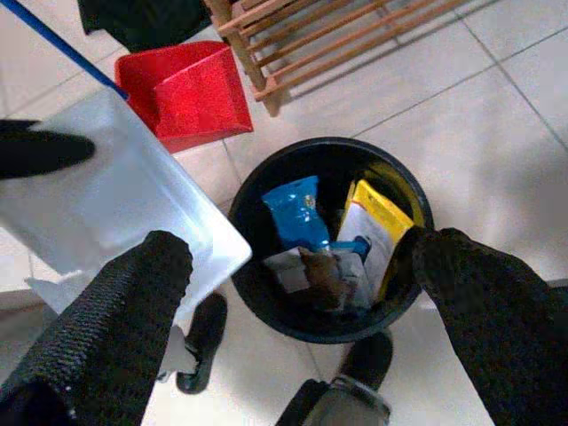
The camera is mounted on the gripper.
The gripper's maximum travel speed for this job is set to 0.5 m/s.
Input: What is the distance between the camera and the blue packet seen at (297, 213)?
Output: 0.525 meters.
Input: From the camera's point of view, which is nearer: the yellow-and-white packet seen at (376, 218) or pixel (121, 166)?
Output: Pixel (121, 166).
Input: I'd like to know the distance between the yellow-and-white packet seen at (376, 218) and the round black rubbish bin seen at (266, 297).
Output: 0.193 meters.
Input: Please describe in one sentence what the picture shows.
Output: The picture shows a view from above of a black bin holding several packets on a pale tiled floor, with a translucent white container, a red dustpan-like object and a wooden slatted rack nearby.
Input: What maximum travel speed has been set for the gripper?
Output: 0.5 m/s
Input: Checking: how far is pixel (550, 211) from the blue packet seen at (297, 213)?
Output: 0.417 meters.
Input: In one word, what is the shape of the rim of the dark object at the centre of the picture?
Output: Circular
